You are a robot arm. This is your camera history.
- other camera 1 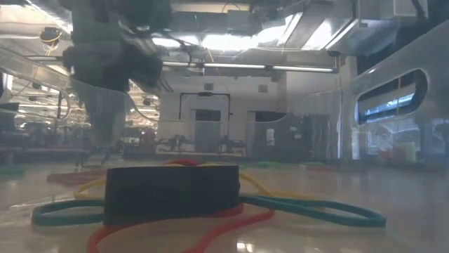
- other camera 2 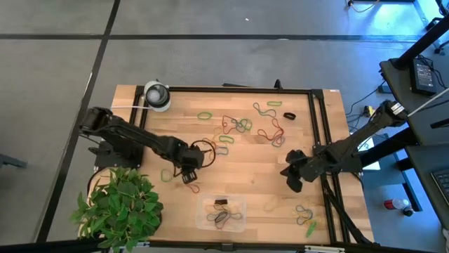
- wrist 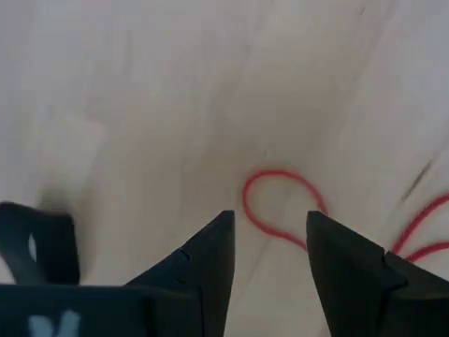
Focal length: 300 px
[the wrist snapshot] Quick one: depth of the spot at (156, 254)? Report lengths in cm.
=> 15.0 centimetres
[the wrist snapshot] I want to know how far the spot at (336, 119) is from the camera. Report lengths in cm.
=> 13.6 centimetres
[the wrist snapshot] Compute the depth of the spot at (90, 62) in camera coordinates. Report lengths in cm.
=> 13.5 centimetres
